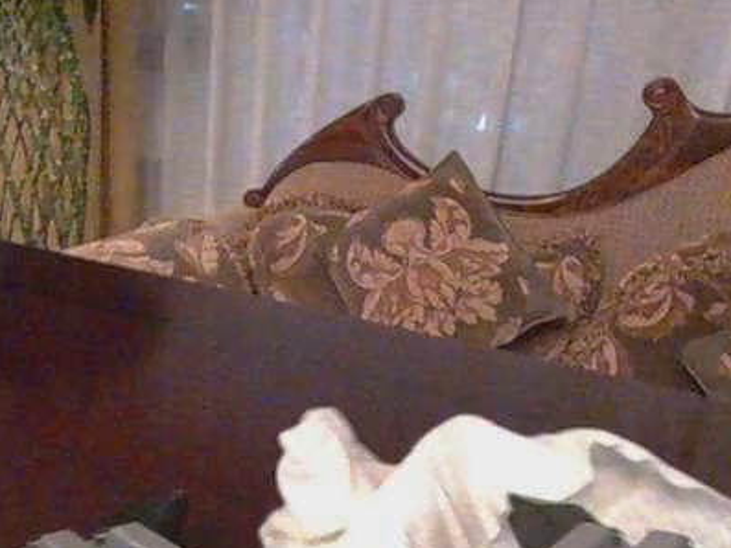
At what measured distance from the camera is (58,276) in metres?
0.439

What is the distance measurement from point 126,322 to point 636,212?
1.356m

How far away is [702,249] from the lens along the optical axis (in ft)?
4.289

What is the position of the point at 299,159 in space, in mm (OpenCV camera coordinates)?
(-163, -278, 1782)

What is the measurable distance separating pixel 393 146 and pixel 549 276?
0.530m

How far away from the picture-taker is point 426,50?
7.408ft

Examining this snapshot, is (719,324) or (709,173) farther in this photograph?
(709,173)

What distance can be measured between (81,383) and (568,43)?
2.059 metres

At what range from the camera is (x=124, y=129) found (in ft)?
8.574

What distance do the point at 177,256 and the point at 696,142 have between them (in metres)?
1.054

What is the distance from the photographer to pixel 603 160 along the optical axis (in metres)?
2.152

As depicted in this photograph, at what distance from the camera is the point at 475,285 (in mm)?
1295

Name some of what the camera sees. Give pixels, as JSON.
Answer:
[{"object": "paper", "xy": [468, 493]}]

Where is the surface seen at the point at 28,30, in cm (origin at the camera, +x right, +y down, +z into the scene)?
(-84.8, -61.4, 181.0)

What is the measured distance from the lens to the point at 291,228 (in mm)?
1506

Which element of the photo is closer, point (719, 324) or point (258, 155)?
point (719, 324)

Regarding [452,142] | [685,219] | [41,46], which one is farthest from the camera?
[452,142]

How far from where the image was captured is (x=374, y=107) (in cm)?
171.9
